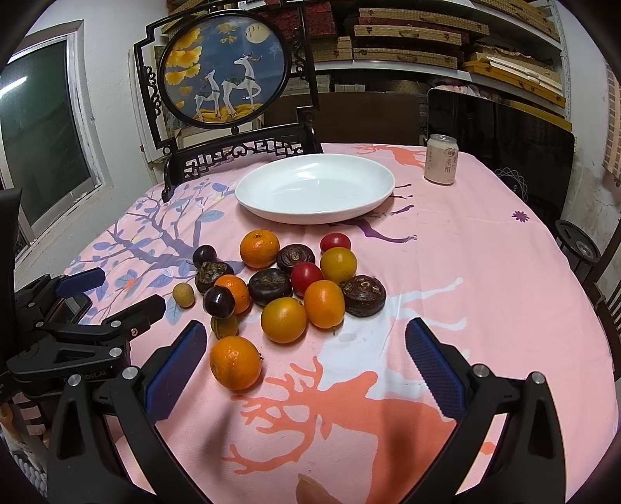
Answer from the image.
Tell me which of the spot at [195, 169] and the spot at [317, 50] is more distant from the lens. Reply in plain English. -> Between the spot at [195, 169] and the spot at [317, 50], the object deeper in the scene is the spot at [317, 50].
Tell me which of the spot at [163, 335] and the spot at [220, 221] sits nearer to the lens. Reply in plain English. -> Out of the spot at [163, 335] and the spot at [220, 221], closest to the camera is the spot at [163, 335].
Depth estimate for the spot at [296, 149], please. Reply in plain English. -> The spot at [296, 149] lies at roughly 54.8 centimetres from the camera.
